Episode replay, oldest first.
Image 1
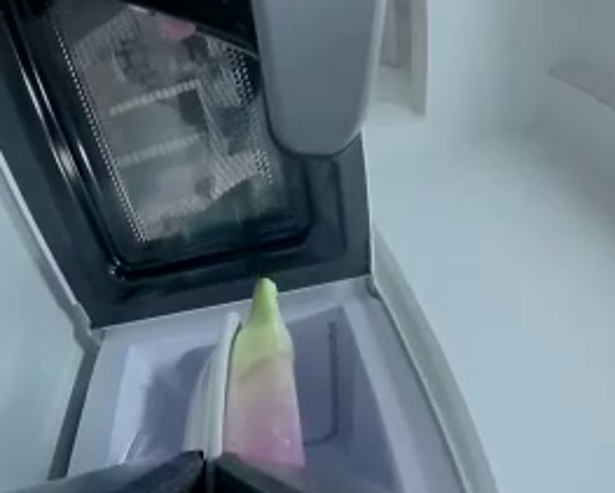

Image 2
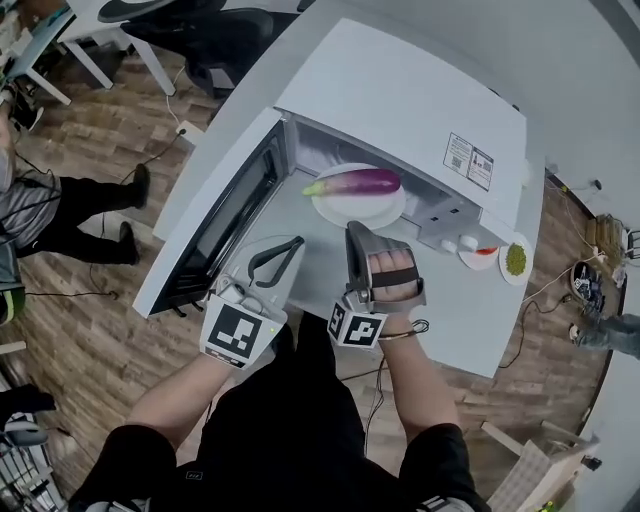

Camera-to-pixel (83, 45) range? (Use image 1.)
~0.182 m
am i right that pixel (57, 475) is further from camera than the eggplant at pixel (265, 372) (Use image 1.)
yes
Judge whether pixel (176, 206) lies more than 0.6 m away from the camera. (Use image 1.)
no
